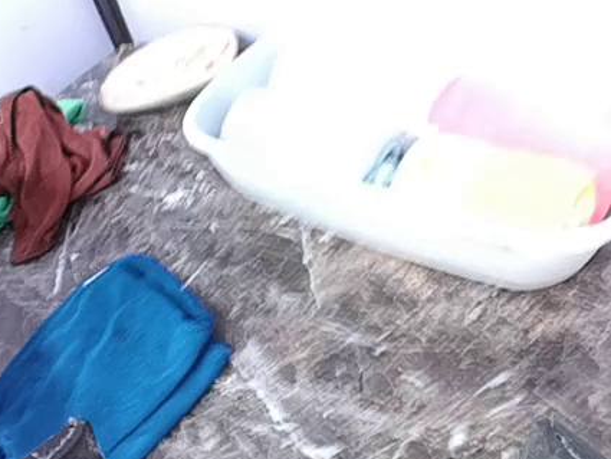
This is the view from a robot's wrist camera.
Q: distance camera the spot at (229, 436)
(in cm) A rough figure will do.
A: approx. 29 cm
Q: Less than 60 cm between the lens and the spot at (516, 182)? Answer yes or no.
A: yes
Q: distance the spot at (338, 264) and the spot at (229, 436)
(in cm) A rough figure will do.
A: approx. 15 cm
